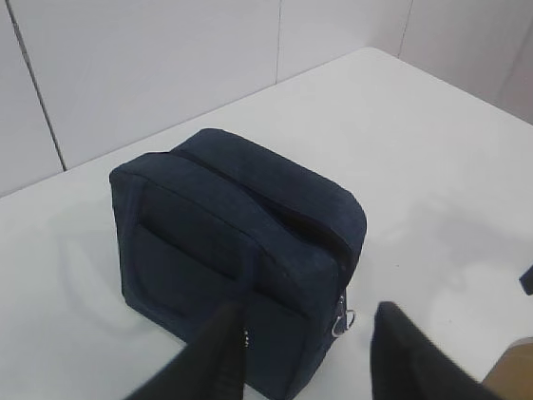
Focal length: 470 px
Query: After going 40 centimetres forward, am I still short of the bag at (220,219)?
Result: no
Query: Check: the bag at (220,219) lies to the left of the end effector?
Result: yes
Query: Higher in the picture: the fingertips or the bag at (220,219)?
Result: the bag at (220,219)
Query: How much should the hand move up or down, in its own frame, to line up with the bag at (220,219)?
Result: 6.5 centimetres down
